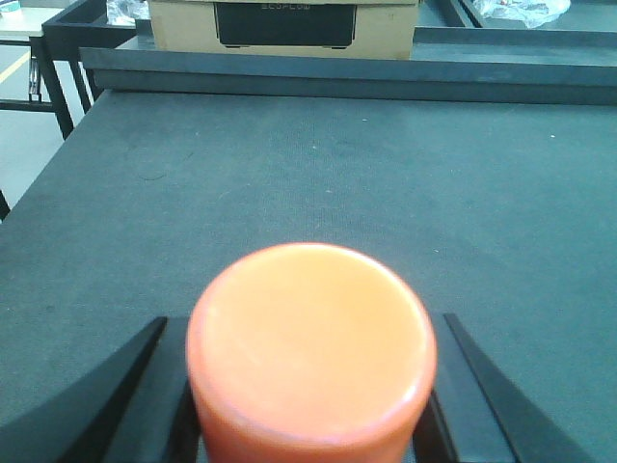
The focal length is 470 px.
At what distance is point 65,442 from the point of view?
2.89 inches

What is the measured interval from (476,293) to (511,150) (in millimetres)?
349

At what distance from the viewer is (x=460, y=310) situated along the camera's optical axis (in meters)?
0.521

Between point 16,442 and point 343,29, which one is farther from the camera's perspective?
point 343,29

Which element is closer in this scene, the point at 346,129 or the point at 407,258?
the point at 407,258

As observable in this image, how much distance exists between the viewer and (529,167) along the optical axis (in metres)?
0.757

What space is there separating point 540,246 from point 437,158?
221 millimetres

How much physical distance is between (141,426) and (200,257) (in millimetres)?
485

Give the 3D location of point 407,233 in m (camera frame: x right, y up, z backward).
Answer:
(0.142, -0.031, -0.621)

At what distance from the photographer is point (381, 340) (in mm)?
84

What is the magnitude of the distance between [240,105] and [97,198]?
1.070 ft

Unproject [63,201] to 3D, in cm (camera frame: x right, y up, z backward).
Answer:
(-32.5, 1.3, -66.9)

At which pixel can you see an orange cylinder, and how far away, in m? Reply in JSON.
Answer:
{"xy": [310, 338], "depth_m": 0.084}

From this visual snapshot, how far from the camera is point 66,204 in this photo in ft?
2.174

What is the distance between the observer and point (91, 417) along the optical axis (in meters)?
0.080

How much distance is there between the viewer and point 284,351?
0.081 meters

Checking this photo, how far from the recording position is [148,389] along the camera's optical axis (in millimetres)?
102

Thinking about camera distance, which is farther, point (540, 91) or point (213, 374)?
point (540, 91)
